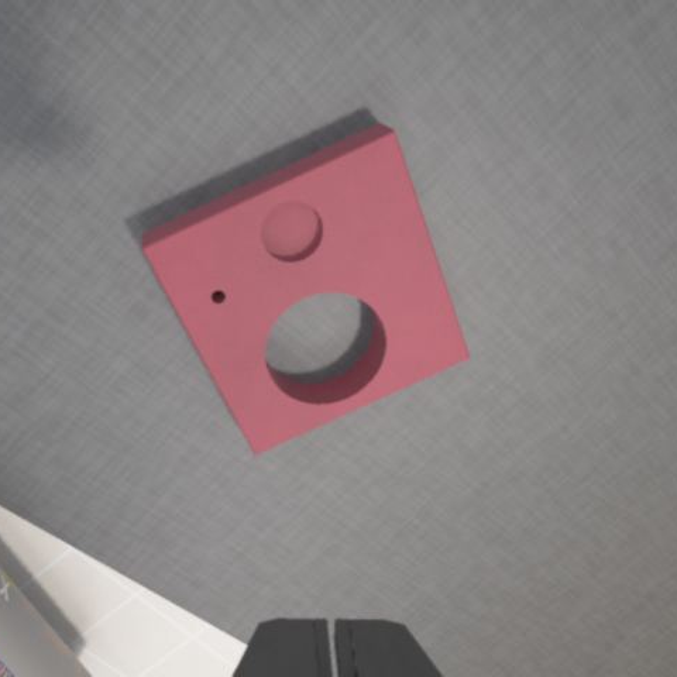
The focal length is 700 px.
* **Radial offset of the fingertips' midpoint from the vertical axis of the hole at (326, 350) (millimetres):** 33
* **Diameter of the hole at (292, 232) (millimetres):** 19
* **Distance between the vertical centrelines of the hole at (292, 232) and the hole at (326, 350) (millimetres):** 43
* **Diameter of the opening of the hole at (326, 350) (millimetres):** 42
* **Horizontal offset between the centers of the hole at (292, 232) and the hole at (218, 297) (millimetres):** 31
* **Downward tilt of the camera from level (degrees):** 61
